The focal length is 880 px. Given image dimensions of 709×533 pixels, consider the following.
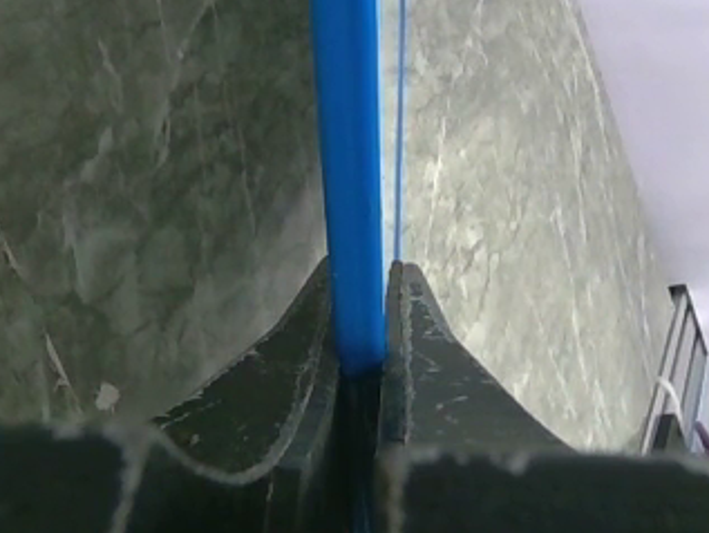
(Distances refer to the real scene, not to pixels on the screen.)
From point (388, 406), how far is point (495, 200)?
0.374 m

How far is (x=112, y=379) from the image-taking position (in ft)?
0.725

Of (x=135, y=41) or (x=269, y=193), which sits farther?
(x=269, y=193)

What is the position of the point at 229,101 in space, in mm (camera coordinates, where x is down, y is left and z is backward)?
(-53, 40, -278)

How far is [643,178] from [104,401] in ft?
2.129

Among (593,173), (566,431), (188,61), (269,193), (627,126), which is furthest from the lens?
(627,126)

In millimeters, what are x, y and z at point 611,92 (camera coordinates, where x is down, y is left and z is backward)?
(-153, -227, -750)

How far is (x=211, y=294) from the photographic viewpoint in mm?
256

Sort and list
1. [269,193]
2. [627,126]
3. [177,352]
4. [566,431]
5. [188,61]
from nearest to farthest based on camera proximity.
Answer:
[177,352]
[188,61]
[269,193]
[566,431]
[627,126]

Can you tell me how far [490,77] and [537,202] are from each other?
0.262 feet

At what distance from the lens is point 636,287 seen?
0.662 metres

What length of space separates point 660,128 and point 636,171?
46 millimetres

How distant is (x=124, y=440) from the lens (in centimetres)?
3.7

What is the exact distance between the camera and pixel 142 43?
248 mm

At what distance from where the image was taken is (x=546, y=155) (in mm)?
540

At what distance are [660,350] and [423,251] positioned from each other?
38.2 centimetres

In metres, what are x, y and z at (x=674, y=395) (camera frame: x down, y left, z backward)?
(0.100, -0.251, -0.683)

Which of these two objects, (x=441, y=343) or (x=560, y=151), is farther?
(x=560, y=151)

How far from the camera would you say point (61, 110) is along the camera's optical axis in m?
0.221

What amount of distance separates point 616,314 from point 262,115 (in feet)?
1.257

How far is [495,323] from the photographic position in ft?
1.385

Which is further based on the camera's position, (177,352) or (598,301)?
(598,301)

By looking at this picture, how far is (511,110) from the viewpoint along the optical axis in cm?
49.9
